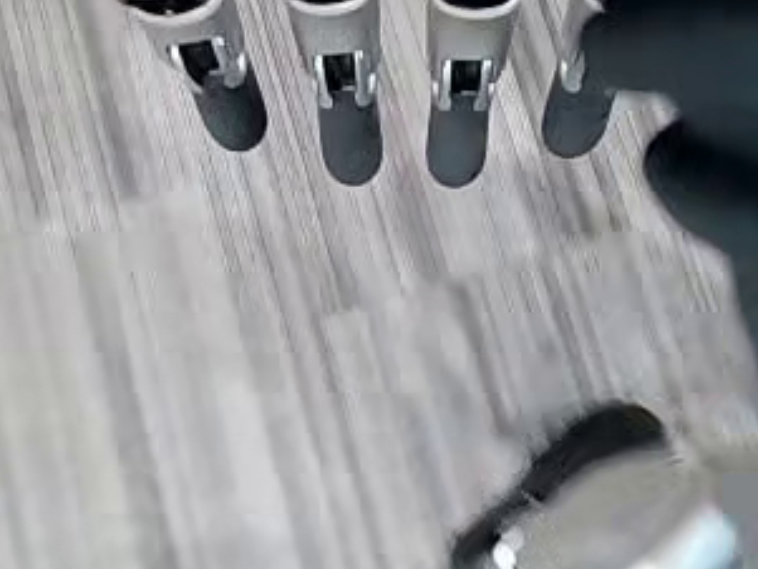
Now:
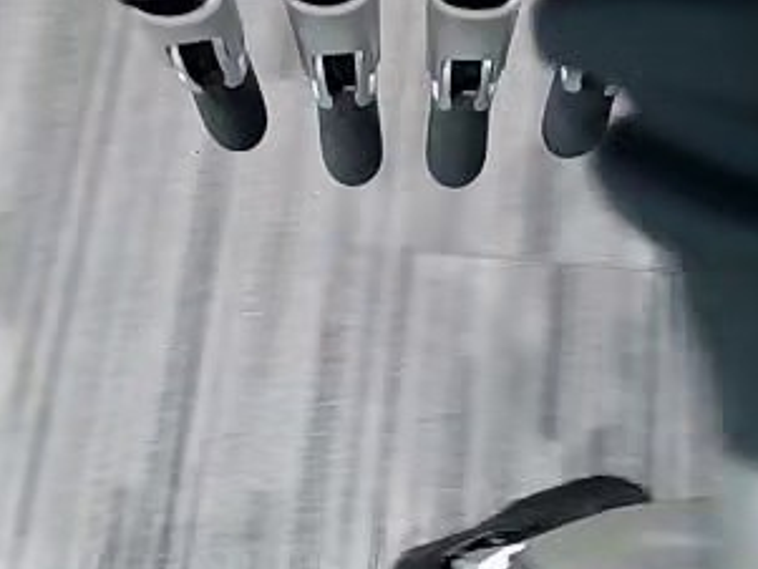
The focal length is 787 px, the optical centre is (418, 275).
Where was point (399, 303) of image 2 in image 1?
[327, 373]
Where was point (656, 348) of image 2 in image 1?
[567, 327]
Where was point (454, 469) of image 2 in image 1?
[433, 503]
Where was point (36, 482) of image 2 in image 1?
out of view
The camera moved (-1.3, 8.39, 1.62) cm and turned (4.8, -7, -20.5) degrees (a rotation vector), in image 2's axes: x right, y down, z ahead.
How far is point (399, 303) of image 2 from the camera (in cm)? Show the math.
Match in image 1: (327, 373)
Lens distortion: small
Without the rotation = (327, 373) rotated by (-4.8, 7, 20.5) degrees = (381, 417)
Shift in y = 417 - 303 = 114 px
Pixels from centre = 417 - 275 = 142 px
Depth = (focal length * move down - pixels from centre * move ahead) / shift = (787 * 8.39 - 142 * 1.62) / 114 = (6602.93 - 230.04) / 114 = 6372.89 / 114 = 55.9 cm
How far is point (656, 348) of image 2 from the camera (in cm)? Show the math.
Match in image 1: (567, 327)
Lens distortion: small
Without the rotation = (567, 327) rotated by (-4.8, 7, 20.5) degrees = (629, 464)
Shift in y = 464 - 348 = 116 px
Pixels from centre = 464 - 275 = 189 px
Depth = (focal length * move down - pixels from centre * move ahead) / shift = (787 * 8.39 - 189 * 1.62) / 116 = (6602.93 - 306.18) / 116 = 6296.75 / 116 = 54.3 cm
